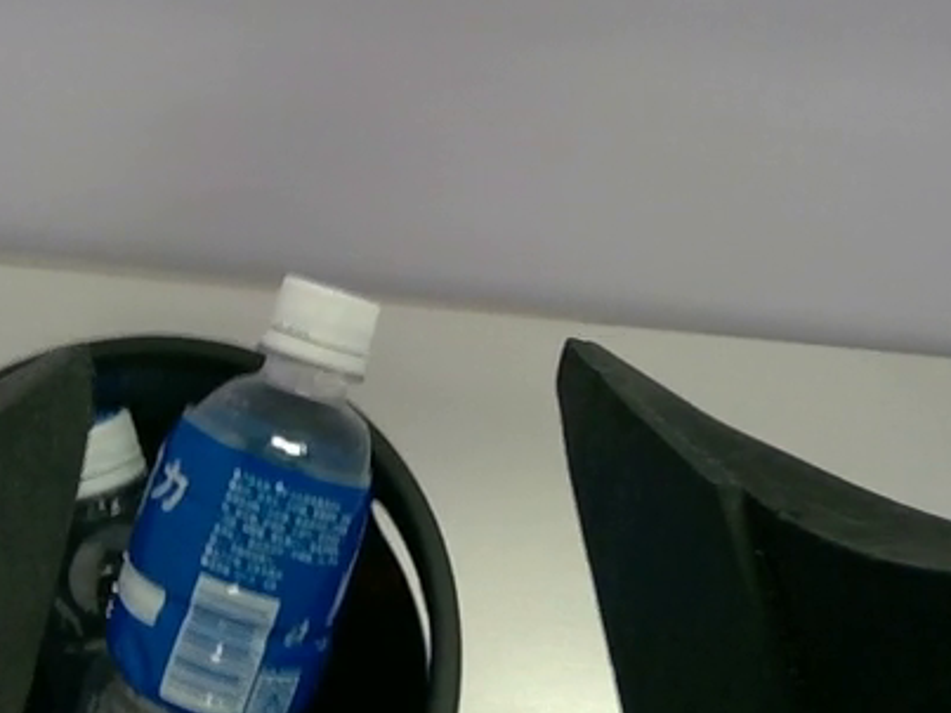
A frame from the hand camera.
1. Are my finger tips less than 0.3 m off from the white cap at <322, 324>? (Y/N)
Y.
